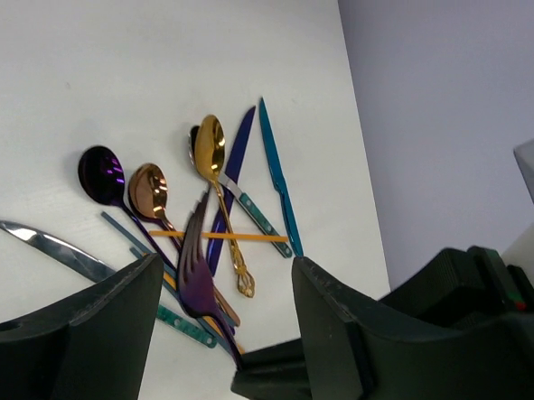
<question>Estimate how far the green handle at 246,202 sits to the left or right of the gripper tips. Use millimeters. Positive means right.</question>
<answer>+10</answer>
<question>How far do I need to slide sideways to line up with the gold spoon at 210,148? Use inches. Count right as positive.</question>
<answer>-1.0</answer>
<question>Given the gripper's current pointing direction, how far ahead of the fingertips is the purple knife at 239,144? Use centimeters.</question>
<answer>24.6</answer>
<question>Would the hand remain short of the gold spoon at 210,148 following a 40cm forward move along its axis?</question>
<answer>No.</answer>
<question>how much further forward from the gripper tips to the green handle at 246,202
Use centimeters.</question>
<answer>19.0</answer>
